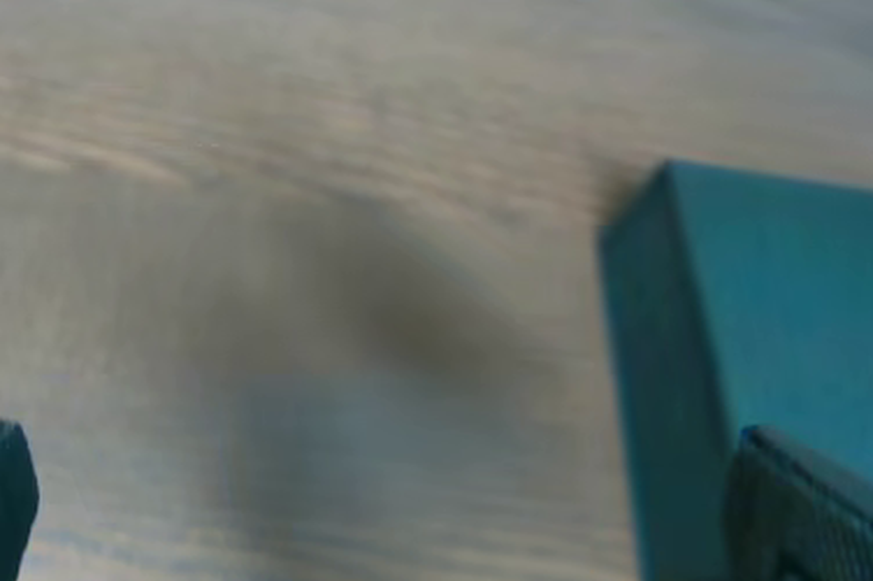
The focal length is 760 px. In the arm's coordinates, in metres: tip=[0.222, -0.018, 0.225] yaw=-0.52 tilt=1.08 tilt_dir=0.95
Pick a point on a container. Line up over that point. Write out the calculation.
Container: pixel (853, 359)
Where the gripper would land: below the image
Offset right in the image ≈ 0.226 m
Offset up in the image ≈ 0.094 m
Image right, in the arm's axes = (cos(yaw), sin(yaw)) = (cos(-0.52), sin(-0.52)) = (0.868, -0.497)
Image up, in the arm's axes = (-sin(yaw), cos(yaw)) = (0.497, 0.868)
Move = offset right * image right + offset up * image up = 0.226 * (0.868, -0.497) + 0.094 * (0.497, 0.868) = (0.243, -0.031) m
Target = tip + move = (0.222, -0.018) + (0.243, -0.031) = (0.465, -0.049) m
Distance to move = sqrt(0.243^2 + (-0.031)^2) = 0.245 m
Already lined up (within 0.02 m)? 0.245 >= 0.02, so no
